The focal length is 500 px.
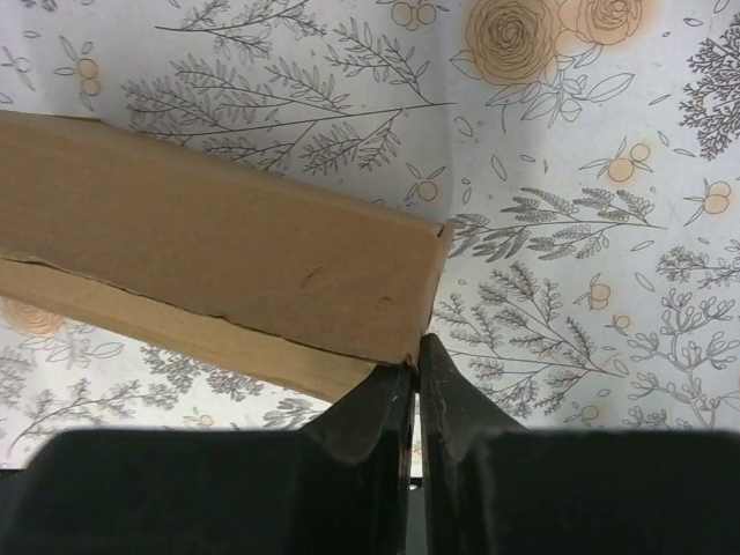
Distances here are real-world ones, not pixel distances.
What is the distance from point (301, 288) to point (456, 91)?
0.449ft

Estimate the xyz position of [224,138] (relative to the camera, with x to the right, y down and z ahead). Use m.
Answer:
(-0.069, -0.067, 0.248)

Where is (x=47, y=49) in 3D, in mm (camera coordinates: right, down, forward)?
(-149, -107, 249)

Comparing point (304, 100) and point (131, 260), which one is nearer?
point (131, 260)

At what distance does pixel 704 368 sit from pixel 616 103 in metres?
0.143

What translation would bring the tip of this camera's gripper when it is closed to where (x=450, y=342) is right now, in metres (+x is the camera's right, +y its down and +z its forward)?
(0.028, 0.014, 0.112)

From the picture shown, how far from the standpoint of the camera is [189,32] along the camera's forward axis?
9.24 inches

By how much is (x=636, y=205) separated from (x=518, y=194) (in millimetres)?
55

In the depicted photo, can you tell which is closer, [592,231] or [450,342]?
[592,231]

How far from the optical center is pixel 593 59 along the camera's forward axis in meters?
0.207

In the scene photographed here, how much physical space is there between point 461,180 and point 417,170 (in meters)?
0.021

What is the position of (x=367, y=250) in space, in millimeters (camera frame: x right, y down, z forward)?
(0, -7, 139)

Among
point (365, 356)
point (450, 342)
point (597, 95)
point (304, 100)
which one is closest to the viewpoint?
point (365, 356)

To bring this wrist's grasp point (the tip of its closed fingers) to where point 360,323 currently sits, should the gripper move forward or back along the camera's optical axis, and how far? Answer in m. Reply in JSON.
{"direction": "back", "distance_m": 0.023}

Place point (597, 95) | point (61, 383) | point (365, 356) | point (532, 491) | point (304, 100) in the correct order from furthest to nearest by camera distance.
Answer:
point (61, 383), point (304, 100), point (597, 95), point (365, 356), point (532, 491)

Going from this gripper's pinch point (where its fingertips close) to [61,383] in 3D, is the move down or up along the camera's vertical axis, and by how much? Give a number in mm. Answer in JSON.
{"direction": "down", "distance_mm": 43}

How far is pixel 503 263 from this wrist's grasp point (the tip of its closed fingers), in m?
0.111

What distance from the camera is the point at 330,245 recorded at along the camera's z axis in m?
0.140

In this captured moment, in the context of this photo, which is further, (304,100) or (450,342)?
(450,342)

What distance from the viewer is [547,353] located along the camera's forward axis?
25.4 centimetres

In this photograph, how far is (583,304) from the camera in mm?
242

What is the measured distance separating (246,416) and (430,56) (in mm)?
218

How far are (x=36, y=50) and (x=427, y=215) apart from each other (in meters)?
0.199

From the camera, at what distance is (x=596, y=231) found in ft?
0.755

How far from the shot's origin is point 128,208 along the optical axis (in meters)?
0.149

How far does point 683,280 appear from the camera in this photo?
0.753 feet

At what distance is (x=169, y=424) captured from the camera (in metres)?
0.307
